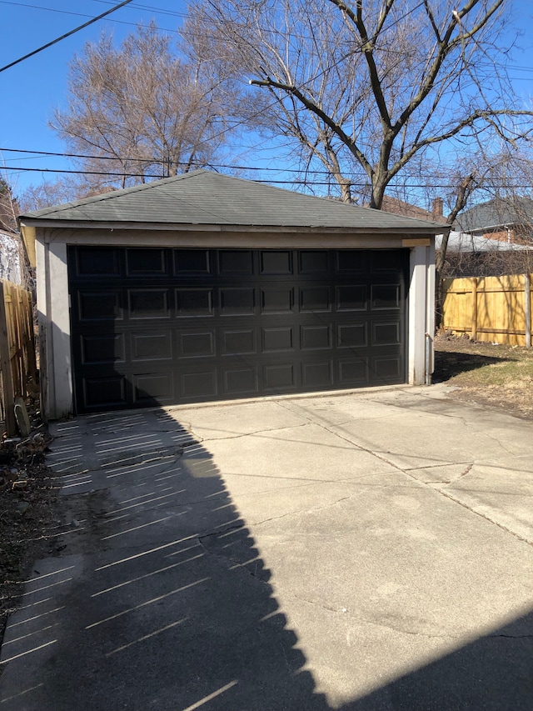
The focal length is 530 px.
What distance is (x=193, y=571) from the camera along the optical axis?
3.37m

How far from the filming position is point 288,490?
472cm

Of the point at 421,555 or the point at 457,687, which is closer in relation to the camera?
the point at 457,687

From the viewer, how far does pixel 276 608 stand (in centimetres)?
292

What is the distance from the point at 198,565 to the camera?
11.3 feet

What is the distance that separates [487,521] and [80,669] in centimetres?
290

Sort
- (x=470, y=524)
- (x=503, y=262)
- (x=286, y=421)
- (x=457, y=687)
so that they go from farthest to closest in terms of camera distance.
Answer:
1. (x=503, y=262)
2. (x=286, y=421)
3. (x=470, y=524)
4. (x=457, y=687)

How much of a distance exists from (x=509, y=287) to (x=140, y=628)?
1493 cm

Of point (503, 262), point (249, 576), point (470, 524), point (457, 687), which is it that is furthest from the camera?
point (503, 262)

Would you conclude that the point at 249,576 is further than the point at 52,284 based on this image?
No

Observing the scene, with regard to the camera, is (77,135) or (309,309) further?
(77,135)

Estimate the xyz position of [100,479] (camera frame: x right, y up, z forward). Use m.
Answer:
(-1.64, -1.23, 5.23)

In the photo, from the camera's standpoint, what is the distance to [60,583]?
3295 mm

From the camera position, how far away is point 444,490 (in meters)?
4.56

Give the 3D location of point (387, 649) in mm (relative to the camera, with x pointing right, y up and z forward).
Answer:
(580, -1408, 2531)

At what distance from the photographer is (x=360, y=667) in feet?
7.91

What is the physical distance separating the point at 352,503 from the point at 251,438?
2349mm

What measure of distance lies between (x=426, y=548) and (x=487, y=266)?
2042 cm

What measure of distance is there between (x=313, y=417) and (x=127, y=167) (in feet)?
60.7

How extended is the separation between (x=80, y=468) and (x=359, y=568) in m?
3.38

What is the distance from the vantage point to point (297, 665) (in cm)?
245

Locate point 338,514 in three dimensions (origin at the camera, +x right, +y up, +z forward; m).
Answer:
(0.56, -1.25, 4.14)

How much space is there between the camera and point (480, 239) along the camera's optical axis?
2516 centimetres
